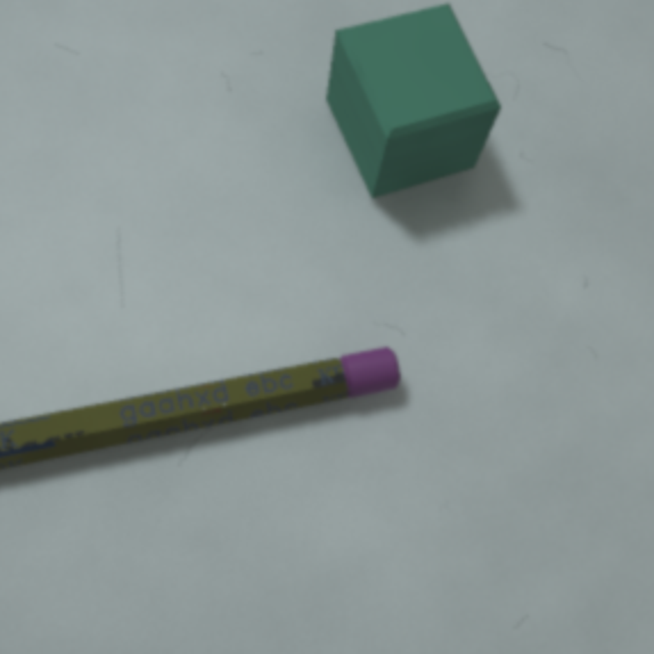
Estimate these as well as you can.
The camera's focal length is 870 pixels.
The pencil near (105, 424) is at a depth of 0.180 metres.
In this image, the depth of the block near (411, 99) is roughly 0.196 metres.
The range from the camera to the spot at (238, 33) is 0.231 metres.
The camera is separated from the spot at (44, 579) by 0.176 metres.
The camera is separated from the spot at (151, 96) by 0.221 metres.
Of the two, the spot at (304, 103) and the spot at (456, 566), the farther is the spot at (304, 103).
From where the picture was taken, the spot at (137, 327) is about 0.199 metres away.
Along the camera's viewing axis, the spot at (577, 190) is 0.224 metres out.
